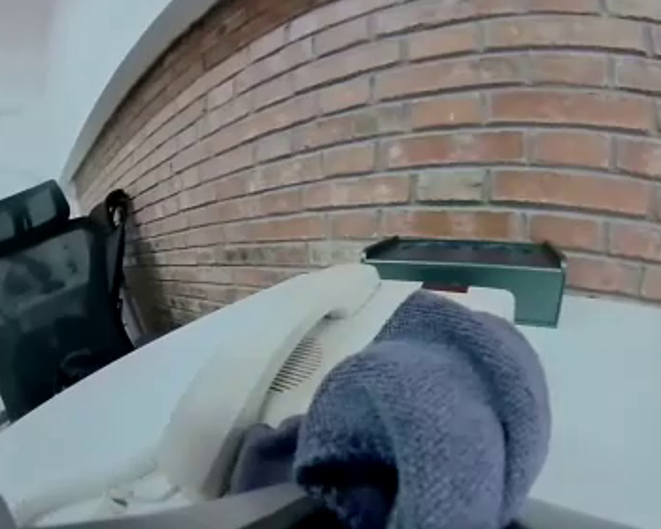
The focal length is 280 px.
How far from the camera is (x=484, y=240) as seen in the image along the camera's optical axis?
0.414 metres

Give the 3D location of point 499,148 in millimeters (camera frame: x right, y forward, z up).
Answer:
(238, 376, 183)

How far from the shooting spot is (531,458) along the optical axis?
0.051m

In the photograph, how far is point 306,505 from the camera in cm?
6.3

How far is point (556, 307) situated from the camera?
0.249 meters

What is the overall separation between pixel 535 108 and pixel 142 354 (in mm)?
634

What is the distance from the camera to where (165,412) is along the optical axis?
22.9 centimetres

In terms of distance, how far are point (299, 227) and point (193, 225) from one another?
0.459 m

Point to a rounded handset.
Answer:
(272,346)

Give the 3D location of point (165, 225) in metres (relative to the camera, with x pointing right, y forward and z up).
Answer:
(-0.610, 1.044, 0.159)

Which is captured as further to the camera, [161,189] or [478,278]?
[161,189]

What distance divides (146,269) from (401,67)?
1.312 meters

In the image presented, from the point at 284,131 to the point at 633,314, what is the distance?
70.4cm

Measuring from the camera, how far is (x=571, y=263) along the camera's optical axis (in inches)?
13.29

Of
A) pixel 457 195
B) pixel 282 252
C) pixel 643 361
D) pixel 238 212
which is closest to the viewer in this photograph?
pixel 643 361

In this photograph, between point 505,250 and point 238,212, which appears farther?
point 238,212

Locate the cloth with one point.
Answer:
[429, 407]

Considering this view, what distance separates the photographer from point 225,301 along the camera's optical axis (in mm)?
909

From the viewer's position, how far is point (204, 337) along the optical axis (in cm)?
37.9
